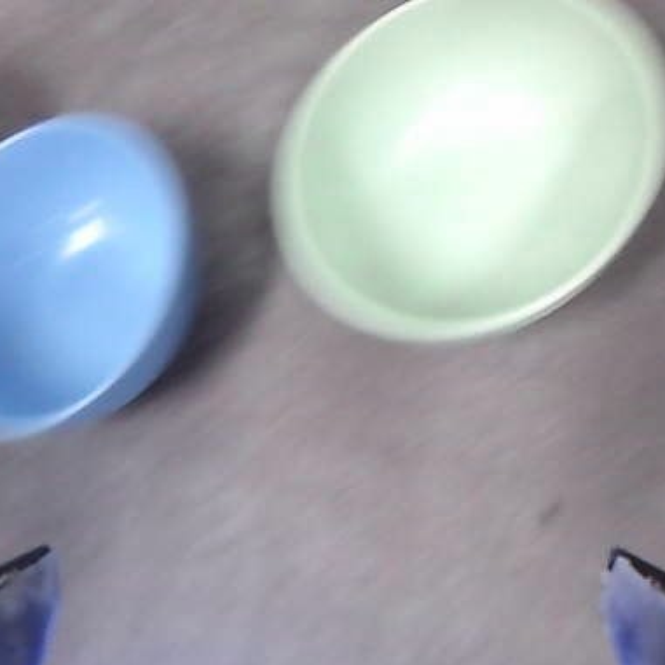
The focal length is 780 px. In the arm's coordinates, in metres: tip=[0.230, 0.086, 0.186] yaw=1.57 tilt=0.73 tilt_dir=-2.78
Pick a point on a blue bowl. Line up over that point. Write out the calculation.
Blue bowl: pixel (41, 271)
Going straight down, the gripper lands at: (471, 620)
Error right in the image ≈ -0.206 m
Error up in the image ≈ 0.169 m
Image right, in the arm's axes = (cos(yaw), sin(yaw)) = (cos(1.57), sin(1.57)) = (0.001, 1.000)
Image up, in the arm's axes = (-sin(yaw), cos(yaw)) = (-1.000, 0.001)
Move = error right × image right + error up × image up = -0.206 × (0.001, 1.000) + 0.169 × (-1.000, 0.001) = (-0.169, -0.206) m
New position = tip + move = (0.230, 0.086) + (-0.169, -0.206) = (0.061, -0.120) m
Distance to move = √((-0.169)² + (-0.206)²) = 0.266 m
Lined up before moving (within 0.02 m)? 0.266 ≥ 0.02, so no
